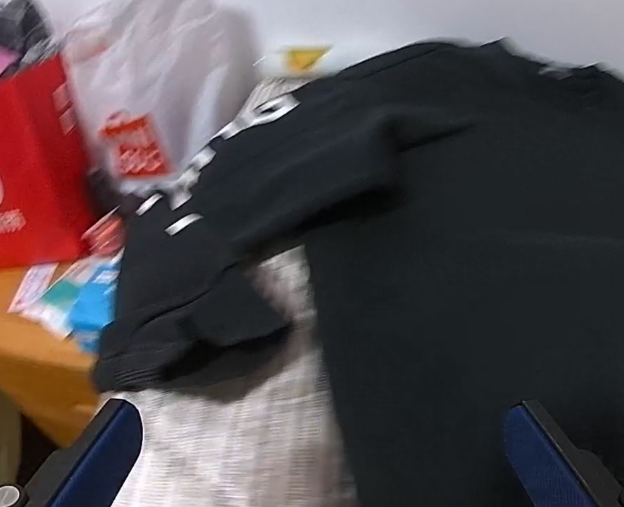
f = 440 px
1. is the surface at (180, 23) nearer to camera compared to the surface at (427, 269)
no
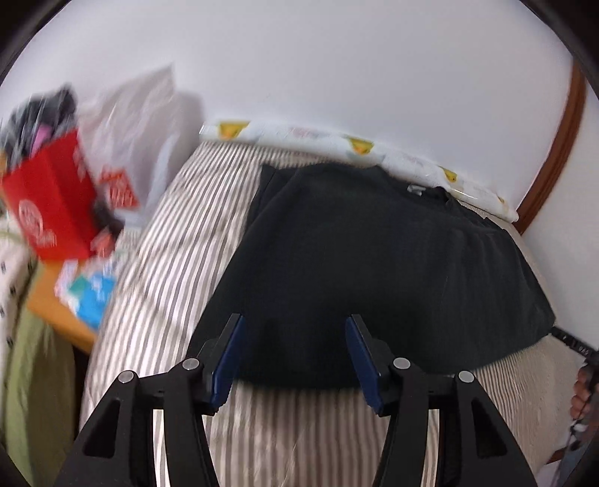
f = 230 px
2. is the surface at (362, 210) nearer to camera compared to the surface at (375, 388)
no
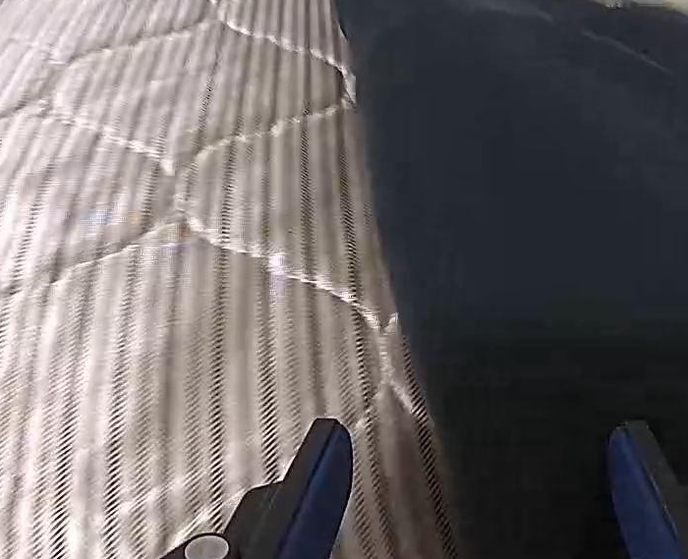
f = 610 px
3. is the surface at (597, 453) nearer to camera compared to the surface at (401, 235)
yes
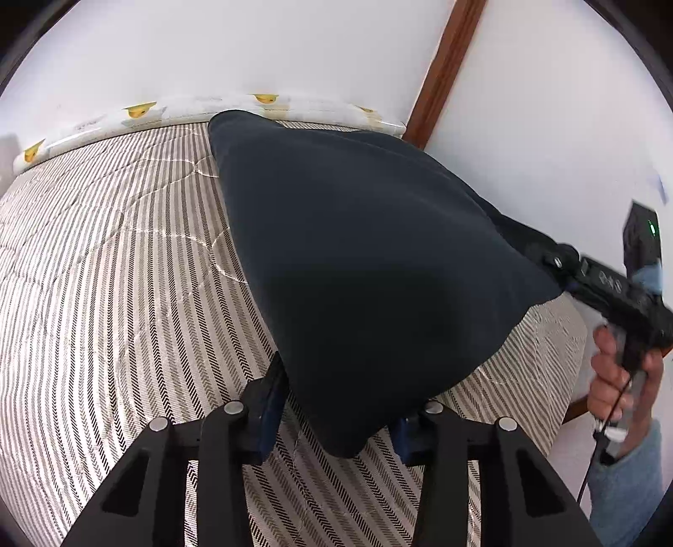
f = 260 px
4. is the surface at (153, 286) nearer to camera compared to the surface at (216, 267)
yes
